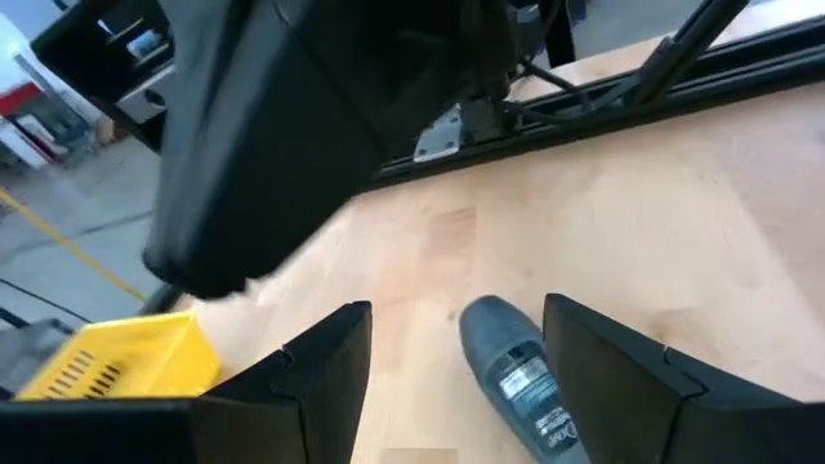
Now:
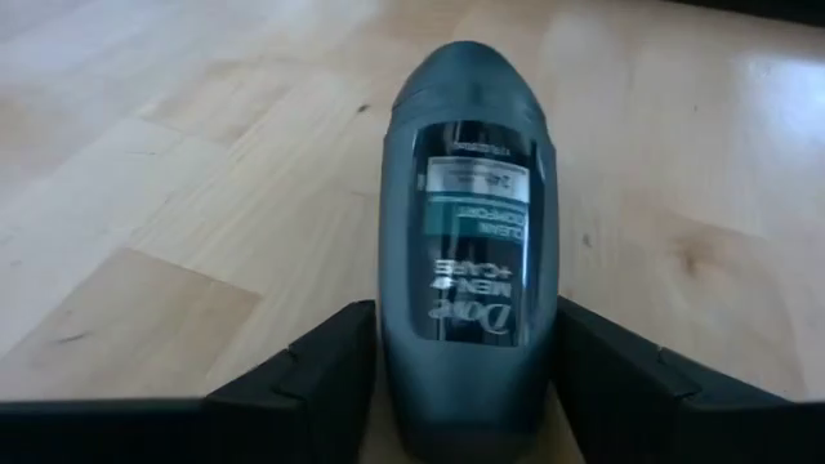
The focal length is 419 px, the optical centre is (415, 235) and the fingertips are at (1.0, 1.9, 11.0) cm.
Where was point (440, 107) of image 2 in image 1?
[493, 352]
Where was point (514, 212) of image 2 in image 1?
[547, 379]
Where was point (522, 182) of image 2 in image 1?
[540, 363]
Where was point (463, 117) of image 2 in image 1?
[506, 351]
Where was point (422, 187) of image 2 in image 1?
[506, 398]
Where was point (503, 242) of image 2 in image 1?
[551, 397]
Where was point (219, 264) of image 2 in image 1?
[427, 440]
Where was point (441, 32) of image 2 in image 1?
[469, 238]
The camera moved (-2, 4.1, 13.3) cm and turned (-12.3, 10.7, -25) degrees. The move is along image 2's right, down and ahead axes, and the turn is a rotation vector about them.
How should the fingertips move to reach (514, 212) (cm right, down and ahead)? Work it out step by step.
Same point in image 1: (547, 379)
Lens distortion: small
With the camera's turn undone = (547, 379) rotated by (12.3, -10.7, 25) degrees = (414, 306)
Shift in x = 414 - 514 = -100 px
Pixels from centre = 414 - 415 = -1 px
Depth = (focal length * move right - pixels from centre * move ahead) / shift = (419 * (-2) - (-1) * 13.3) / (-100) = (-838 - (-13.3)) / (-100) = -824.7 / (-100) = 8.2 cm
Right of the camera = (x - centre x) * depth / focal length = (514 - 415) * 8.2 / 419 = 1.9 cm
Down from the camera = (y - centre y) * depth / focal length = (212 - 235) * 8.2 / 419 = -0.5 cm
From the fingertips = (right, down, depth) - fingertips = (1.9, -0.5, 8.2) - (1.0, 1.9, 11.0) = (0.9, -2.4, -2.8) cm
Between the fingers? no
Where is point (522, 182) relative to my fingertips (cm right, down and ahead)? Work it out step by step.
Same point in image 1: (540, 363)
Lens distortion: small
With the camera's turn undone = (540, 363) rotated by (12.3, -10.7, 25) degrees = (415, 291)
Shift in y = 291 - 182 = 109 px
Pixels from centre = 291 - 235 = 56 px
Depth = (focal length * move down - pixels from centre * move ahead) / shift = (419 * 4.1 - 56 * 13.3) / 109 = (1717.9 - 744.8) / 109 = 973.1 / 109 = 8.9 cm
Right of the camera = (x - centre x) * depth / focal length = (522 - 415) * 8.9 / 419 = 2.3 cm
Down from the camera = (y - centre y) * depth / focal length = (182 - 235) * 8.9 / 419 = -1.1 cm
From the fingertips = (right, down, depth) - fingertips = (2.3, -1.1, 8.9) - (1.0, 1.9, 11.0) = (1.3, -3.0, -2.1) cm
Between the fingers? no
